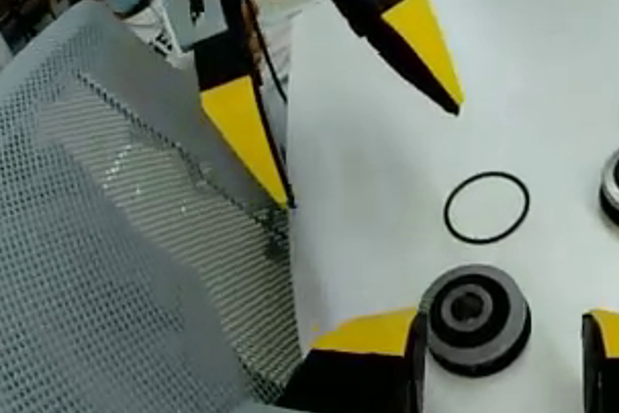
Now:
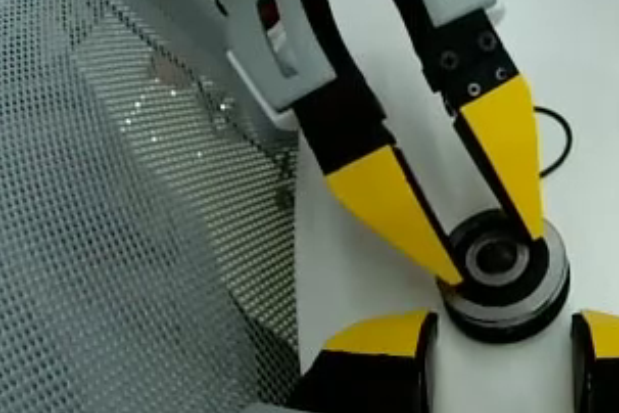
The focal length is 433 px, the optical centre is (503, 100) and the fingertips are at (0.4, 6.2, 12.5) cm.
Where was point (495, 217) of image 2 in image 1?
[463, 274]
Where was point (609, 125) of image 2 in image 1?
[562, 183]
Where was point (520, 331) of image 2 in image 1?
[488, 367]
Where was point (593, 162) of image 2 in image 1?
[548, 218]
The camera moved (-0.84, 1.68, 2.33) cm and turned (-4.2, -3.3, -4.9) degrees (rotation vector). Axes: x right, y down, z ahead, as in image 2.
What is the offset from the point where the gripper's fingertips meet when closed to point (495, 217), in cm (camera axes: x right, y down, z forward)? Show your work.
In image 1: (463, 274)
Lens distortion: too large to triangulate
Depth ≈ 13.9 cm
Right of the camera ≈ -0.3 cm
Down from the camera ≈ 3.9 cm
From the fingertips = (right, down, depth) − fingertips = (-0.3, 3.9, 13.9) − (0.4, 6.2, 12.5) = (-0.7, -2.3, 1.4) cm
If I closed now, would that point be between the fingertips? no
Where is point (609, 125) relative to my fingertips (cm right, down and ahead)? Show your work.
In image 1: (562, 183)
Lens distortion: small
With the camera's turn undone = (562, 183) rotated by (4.2, 3.3, 4.9) degrees = (581, 157)
Parallax in y = 157 − 125 = 32 px
Pixels from centre = 157 − 100 = 57 px
Depth = (focal length × move down − pixels from centre × move ahead) / parallax = (433 × 1.68 − 57 × 2.33) / 32 = (727.44 − 132.81) / 32 = 594.63 / 32 = 18.6 cm
Right of the camera = (x − centre x) × depth / focal length = (609 − 503) × 18.6 / 433 = 4.6 cm
Down from the camera = (y − centre y) × depth / focal length = (125 − 100) × 18.6 / 433 = 1.1 cm
From the fingertips = (right, down, depth) − fingertips = (4.6, 1.1, 18.6) − (0.4, 6.2, 12.5) = (4.2, -5.1, 6.1) cm
If I closed now, would that point be between the fingertips? no
